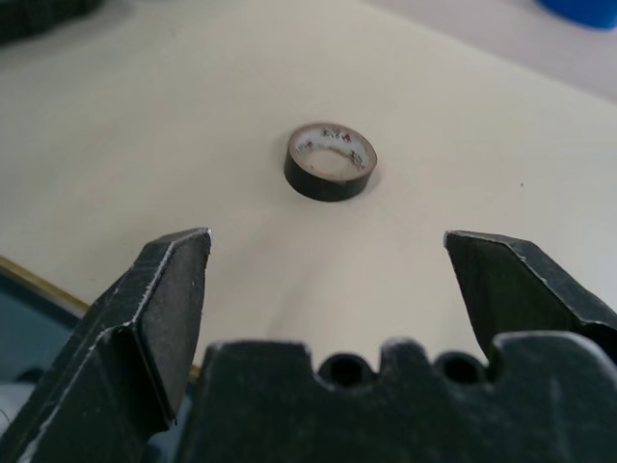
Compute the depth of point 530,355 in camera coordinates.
Estimated at 5.1 centimeters.
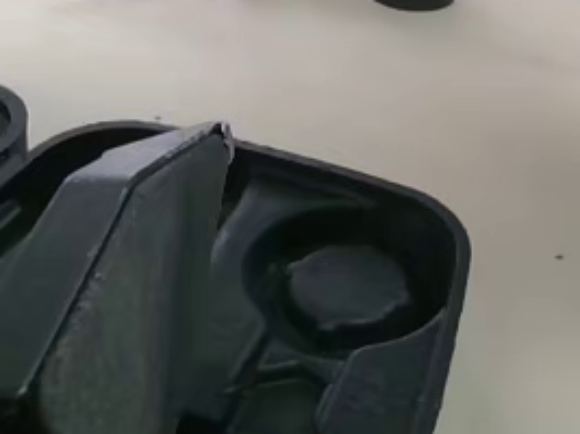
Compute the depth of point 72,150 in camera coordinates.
Estimated at 28.7 centimeters.
